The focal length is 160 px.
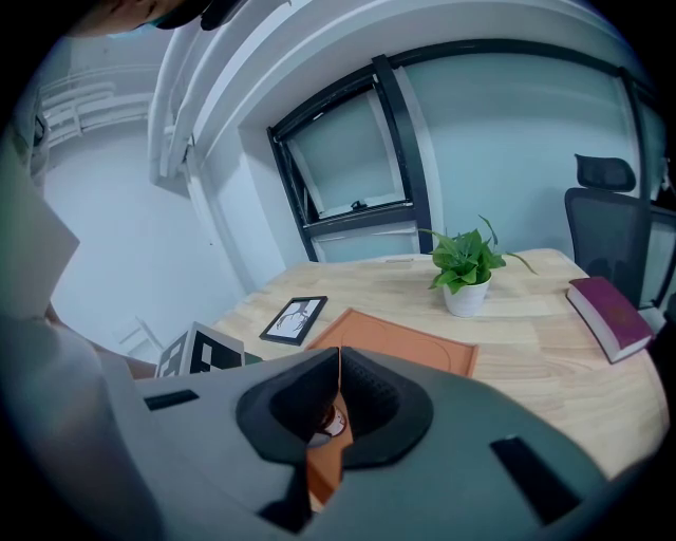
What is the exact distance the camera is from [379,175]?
966 mm

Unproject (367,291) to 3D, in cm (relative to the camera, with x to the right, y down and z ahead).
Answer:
(9.1, 7.6, 52.2)

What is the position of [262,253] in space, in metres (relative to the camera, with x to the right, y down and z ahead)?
(-0.642, -0.126, 1.249)

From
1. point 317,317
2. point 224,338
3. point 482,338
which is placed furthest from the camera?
point 317,317

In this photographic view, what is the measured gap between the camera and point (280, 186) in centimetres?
111.0

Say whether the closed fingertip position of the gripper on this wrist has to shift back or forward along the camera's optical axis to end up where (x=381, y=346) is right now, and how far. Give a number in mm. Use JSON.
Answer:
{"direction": "forward", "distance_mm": 133}

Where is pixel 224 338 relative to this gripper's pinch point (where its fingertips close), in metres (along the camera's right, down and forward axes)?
(-0.103, 0.015, 0.020)

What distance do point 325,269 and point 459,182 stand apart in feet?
2.834

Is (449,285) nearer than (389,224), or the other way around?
(449,285)

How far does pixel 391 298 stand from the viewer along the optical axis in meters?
0.449

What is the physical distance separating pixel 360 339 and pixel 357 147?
114.5 cm

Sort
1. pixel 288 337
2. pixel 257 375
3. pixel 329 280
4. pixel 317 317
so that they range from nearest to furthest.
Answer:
pixel 257 375
pixel 288 337
pixel 317 317
pixel 329 280

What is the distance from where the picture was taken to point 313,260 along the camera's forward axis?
4.554ft

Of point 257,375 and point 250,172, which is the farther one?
point 250,172

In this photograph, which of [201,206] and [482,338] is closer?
[482,338]

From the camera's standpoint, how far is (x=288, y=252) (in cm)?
119.4

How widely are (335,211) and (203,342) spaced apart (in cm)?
127.7

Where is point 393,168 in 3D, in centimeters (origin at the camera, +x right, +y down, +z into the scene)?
(34.4, -63.9, 89.9)

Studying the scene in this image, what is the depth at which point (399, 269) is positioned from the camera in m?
0.586

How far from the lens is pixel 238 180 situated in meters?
1.005

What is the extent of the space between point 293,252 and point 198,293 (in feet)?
3.697

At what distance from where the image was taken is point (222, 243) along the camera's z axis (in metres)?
1.310

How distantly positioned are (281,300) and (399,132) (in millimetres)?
970

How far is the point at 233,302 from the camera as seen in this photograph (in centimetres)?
155.7

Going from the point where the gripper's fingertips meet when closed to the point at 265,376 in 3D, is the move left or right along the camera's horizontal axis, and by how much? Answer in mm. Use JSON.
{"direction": "left", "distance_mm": 25}

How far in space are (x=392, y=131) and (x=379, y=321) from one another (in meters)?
0.933

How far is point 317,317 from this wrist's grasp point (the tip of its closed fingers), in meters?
0.381
